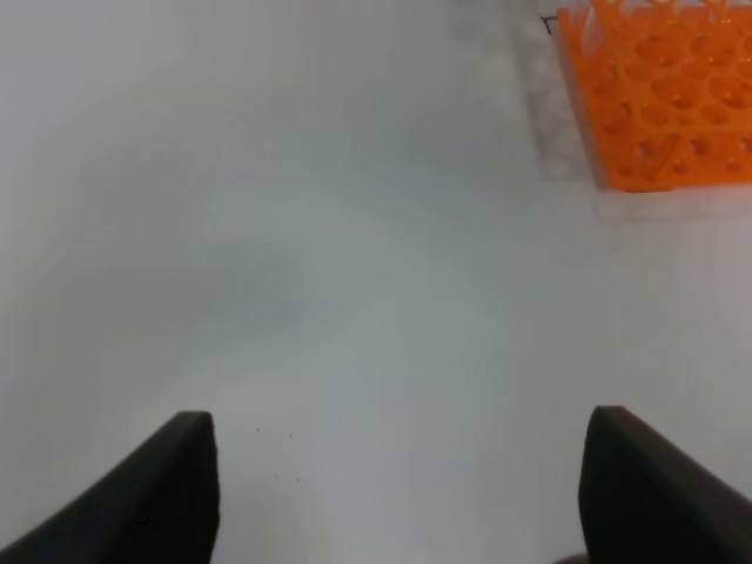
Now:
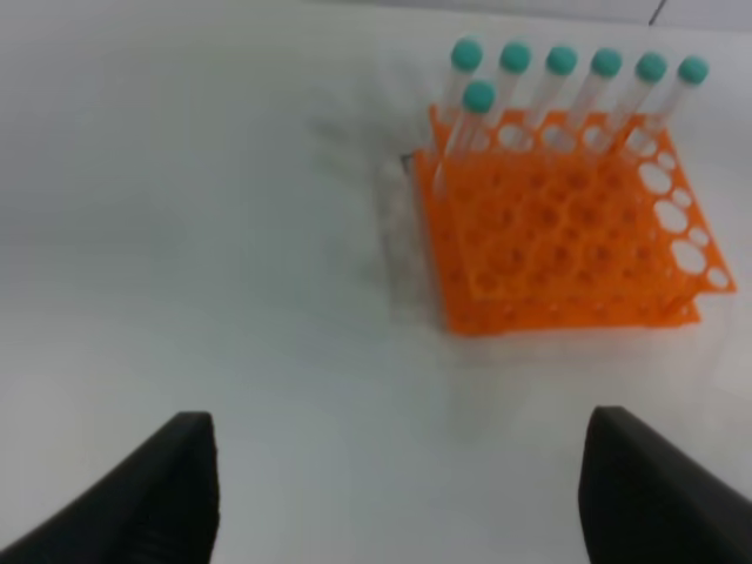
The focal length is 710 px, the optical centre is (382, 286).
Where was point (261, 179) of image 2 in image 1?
[392, 47]
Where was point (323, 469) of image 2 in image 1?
[472, 323]
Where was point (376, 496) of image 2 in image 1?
[533, 351]
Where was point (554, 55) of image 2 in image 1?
out of view
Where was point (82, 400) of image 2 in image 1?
[222, 252]
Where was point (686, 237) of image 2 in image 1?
out of view
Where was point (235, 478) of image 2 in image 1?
[379, 329]
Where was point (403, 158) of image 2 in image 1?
[546, 19]
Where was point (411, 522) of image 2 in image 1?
[575, 378]
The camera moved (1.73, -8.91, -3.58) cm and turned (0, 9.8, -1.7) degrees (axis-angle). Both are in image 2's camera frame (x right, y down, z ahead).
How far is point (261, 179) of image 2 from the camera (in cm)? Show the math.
In image 1: (392, 47)
Lens distortion: small
Corrected for the turn = (392, 47) rotated by (0, -9.8, 1.7) degrees = (277, 43)
Shift in y = 43 - 179 = -136 px
Pixels from centre = 43 - 286 = -243 px
Depth = (focal length × move down - pixels from centre × move ahead) / shift = (710 × (-8.91) - (-243) × (-3.58)) / (-136) = (-6326.1 - 869.94) / (-136) = -7196.04 / (-136) = 52.9 cm
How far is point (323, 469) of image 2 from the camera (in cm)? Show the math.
In image 1: (472, 323)
Lens distortion: small
Corrected for the turn = (472, 323) rotated by (0, -9.8, 1.7) degrees = (349, 324)
Shift in y = 324 - 469 = -145 px
Pixels from centre = 324 - 286 = 38 px
Depth = (focal length × move down - pixels from centre × move ahead) / shift = (710 × (-8.91) - 38 × (-3.58)) / (-145) = (-6326.1 - (-136.04)) / (-145) = -6190.06 / (-145) = 42.7 cm
